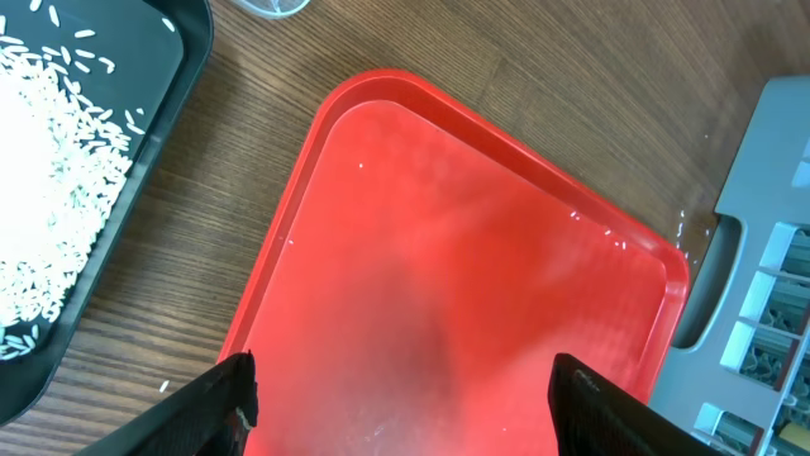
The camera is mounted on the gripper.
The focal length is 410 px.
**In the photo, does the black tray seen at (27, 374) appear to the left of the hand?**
yes

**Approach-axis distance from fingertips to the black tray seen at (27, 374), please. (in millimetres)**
I'd say 51 mm.

